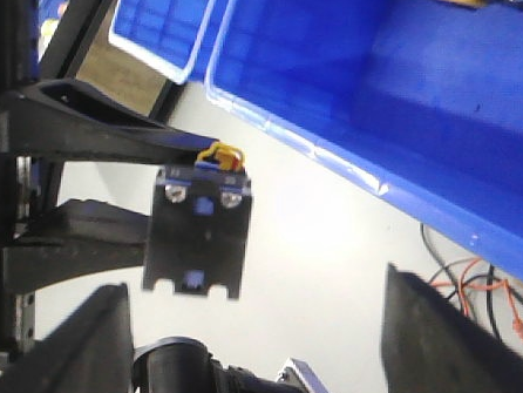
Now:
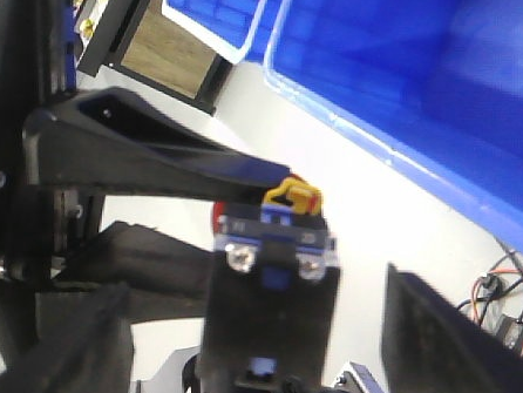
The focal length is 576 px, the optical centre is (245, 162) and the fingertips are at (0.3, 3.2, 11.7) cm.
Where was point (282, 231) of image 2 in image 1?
[209, 176]
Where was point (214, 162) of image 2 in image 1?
[155, 135]
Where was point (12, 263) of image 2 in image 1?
out of view
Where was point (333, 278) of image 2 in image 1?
[247, 204]
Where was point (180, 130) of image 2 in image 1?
[127, 112]
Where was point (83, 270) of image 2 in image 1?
[44, 231]
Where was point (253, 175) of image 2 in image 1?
[188, 143]
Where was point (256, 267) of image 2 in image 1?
[188, 199]
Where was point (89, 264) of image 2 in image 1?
[49, 227]
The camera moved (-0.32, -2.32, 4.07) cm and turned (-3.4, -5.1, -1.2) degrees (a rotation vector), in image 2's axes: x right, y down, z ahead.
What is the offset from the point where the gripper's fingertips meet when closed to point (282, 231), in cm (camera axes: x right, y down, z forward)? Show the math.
In image 1: (209, 176)
Lens distortion: small
Corrected for the turn = (209, 176) rotated by (3.4, 5.1, 1.2) degrees = (260, 142)
Shift in y = 142 − 231 = -89 px
Pixels from centre = 142 − 162 = -20 px
Depth = (focal length × move down − pixels from centre × move ahead) ÷ shift = (576 × (-2.32) − (-20) × 4.07) ÷ (-89) = (-1336.32 − (-81.4)) ÷ (-89) = -1254.92 ÷ (-89) = 14.1 cm
Right of the camera = (x − centre x) × depth ÷ focal length = (282 − 245) × 14.1 ÷ 576 = 0.9 cm
Down from the camera = (y − centre y) × depth ÷ focal length = (231 − 162) × 14.1 ÷ 576 = 1.7 cm
Offset = (right, down, depth) − fingertips = (0.9, 1.7, 14.1) − (0.3, 3.2, 11.7) = (0.6, -1.5, 2.4) cm
If I closed now, would that point be between the fingertips? no
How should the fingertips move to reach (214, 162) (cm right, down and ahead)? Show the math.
In image 1: (155, 135)
Lens distortion: small
Corrected for the turn = (155, 135) rotated by (3.4, 5.1, 1.2) degrees = (208, 100)
Shift in y = 100 − 162 = -62 px
Pixels from centre = 100 − 162 = -62 px
Depth = (focal length × move down − pixels from centre × move ahead) ÷ shift = (576 × (-2.32) − (-62) × 4.07) ÷ (-62) = (-1336.32 − (-252.34)) ÷ (-62) = -1083.98 ÷ (-62) = 17.5 cm
Right of the camera = (x − centre x) × depth ÷ focal length = (214 − 245) × 17.5 ÷ 576 = -0.9 cm
Down from the camera = (y − centre y) × depth ÷ focal length = (162 − 162) × 17.5 ÷ 576 = 0.0 cm
Offset = (right, down, depth) − fingertips = (-0.9, 0.0, 17.5) − (0.3, 3.2, 11.7) = (-1.2, -3.2, 5.8) cm
If I closed now, would that point be between the fingertips? no
